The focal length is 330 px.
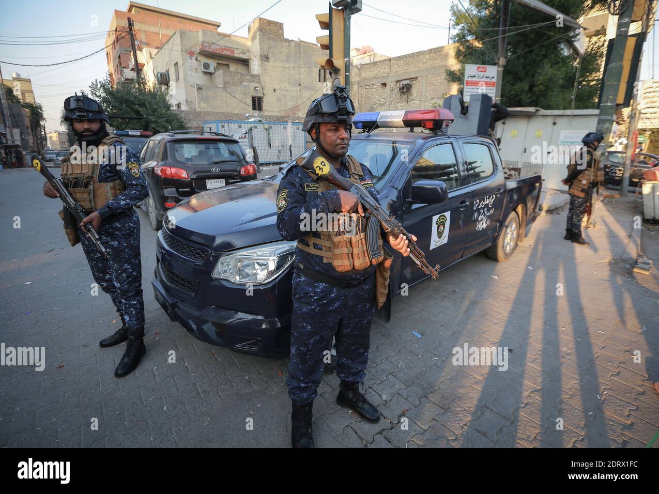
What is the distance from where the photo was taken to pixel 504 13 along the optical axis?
39.6 ft

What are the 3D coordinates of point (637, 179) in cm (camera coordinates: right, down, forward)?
(1215, -266, 1312)

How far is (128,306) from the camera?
2.69m

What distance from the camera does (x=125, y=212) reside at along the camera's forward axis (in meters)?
2.66

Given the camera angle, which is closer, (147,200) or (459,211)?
(459,211)

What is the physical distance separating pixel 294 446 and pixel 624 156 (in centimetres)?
1668

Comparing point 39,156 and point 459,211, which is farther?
point 459,211

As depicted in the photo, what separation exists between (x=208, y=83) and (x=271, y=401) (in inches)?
1206

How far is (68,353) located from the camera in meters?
2.84

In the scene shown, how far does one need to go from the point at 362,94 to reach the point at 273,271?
91.2ft

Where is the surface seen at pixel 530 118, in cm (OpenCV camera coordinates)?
(805, -515, 1333)

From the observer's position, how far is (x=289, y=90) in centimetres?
3011

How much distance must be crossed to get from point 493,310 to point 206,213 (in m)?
3.18

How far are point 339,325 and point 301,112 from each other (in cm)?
3245

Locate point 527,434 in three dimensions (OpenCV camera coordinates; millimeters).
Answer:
(1288, 1219, 2161)

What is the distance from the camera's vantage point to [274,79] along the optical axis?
95.9 ft

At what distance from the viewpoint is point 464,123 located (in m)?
9.80

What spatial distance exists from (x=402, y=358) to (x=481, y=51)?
55.0ft

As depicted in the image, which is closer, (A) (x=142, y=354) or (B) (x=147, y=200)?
(A) (x=142, y=354)

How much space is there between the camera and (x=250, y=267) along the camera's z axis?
7.23 feet

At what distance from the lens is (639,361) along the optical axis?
2.89 m
